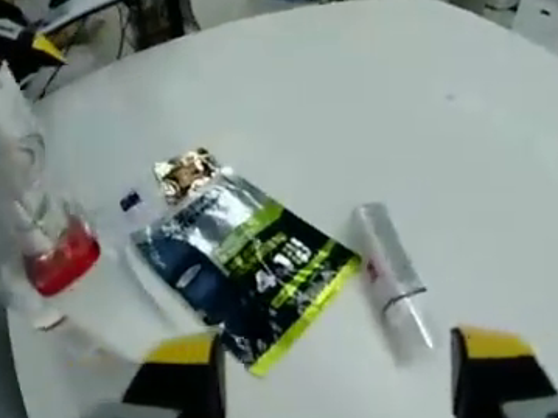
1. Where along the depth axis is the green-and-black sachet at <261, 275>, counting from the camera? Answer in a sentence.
In camera coordinates, the green-and-black sachet at <261, 275> has a depth of 9.4 inches.
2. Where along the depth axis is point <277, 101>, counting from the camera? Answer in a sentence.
In camera coordinates, point <277, 101> has a depth of 15.6 inches.
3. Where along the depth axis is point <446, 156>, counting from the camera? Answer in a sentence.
In camera coordinates, point <446, 156> has a depth of 12.3 inches.
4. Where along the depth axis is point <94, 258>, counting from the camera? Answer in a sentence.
In camera coordinates, point <94, 258> has a depth of 4.6 inches.
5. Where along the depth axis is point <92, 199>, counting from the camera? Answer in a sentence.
In camera coordinates, point <92, 199> has a depth of 12.2 inches.
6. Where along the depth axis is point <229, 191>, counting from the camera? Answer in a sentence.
In camera coordinates, point <229, 191> has a depth of 11.8 inches.
